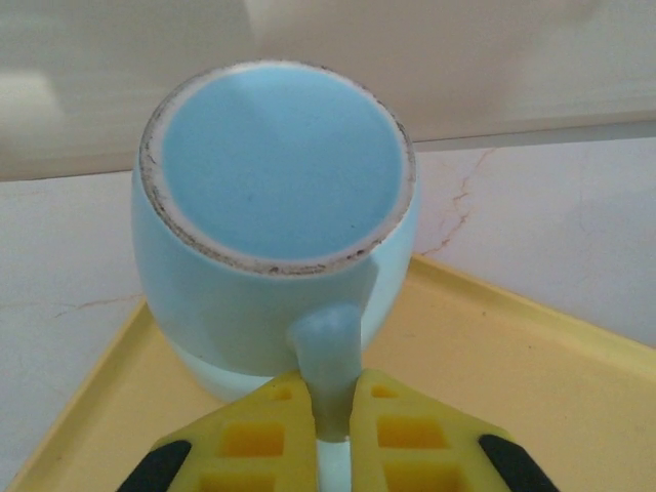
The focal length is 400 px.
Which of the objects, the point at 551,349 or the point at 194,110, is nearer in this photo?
the point at 194,110

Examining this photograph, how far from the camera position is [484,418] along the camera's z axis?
163mm

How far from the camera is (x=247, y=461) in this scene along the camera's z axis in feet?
0.191

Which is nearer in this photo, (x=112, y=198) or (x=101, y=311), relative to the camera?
(x=101, y=311)

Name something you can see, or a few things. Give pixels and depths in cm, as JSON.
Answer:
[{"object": "upside-down blue mug", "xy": [277, 195], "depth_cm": 8.1}]

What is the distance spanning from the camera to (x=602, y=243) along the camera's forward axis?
0.707 feet

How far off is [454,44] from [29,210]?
8.75 inches

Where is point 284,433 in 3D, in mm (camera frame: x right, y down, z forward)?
(-7, 32, 68)

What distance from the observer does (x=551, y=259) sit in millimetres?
206

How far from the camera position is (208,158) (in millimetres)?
83

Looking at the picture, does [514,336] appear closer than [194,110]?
No

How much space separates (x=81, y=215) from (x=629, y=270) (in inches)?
10.89

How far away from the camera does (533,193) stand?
0.745ft

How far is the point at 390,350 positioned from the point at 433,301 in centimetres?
3.1

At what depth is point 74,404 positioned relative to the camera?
5.59 inches

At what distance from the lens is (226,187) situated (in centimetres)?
8.0

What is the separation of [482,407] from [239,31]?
18.9 centimetres

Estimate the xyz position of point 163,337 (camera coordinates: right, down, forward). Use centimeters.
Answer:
(-6.7, 3.7, 16.2)
